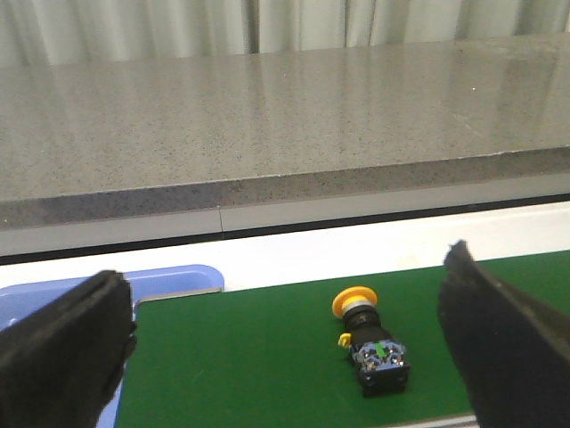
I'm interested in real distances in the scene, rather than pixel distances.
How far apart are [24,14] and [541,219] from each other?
3.753 ft

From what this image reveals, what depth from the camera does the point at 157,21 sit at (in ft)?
3.519

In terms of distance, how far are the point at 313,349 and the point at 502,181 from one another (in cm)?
40.6

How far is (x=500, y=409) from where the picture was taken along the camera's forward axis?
8.1 cm

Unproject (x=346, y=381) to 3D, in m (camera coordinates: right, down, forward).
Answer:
(0.045, 0.141, 0.331)

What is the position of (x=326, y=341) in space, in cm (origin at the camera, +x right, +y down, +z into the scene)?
(3.4, 12.2, 36.2)

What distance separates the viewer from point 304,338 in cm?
36.6

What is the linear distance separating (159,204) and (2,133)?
345 mm

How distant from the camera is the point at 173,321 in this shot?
38.7 cm

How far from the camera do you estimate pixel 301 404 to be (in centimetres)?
31.6

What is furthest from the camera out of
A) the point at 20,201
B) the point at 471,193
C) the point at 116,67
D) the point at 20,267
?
the point at 116,67

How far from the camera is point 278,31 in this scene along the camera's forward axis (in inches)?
43.77

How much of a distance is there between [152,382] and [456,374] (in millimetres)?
231

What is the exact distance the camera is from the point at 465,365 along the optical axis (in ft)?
0.300

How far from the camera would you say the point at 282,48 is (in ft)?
3.733

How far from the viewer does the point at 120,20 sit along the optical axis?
1039mm

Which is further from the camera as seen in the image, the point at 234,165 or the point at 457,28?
the point at 457,28

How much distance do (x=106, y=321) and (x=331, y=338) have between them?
0.994 feet

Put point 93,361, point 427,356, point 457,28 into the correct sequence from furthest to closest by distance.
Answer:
point 457,28 > point 427,356 > point 93,361

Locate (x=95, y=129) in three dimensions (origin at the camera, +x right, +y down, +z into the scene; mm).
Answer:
(-304, -103, 703)

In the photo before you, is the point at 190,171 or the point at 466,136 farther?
the point at 466,136

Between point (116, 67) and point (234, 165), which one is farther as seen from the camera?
point (116, 67)

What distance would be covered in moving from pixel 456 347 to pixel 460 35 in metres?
1.260
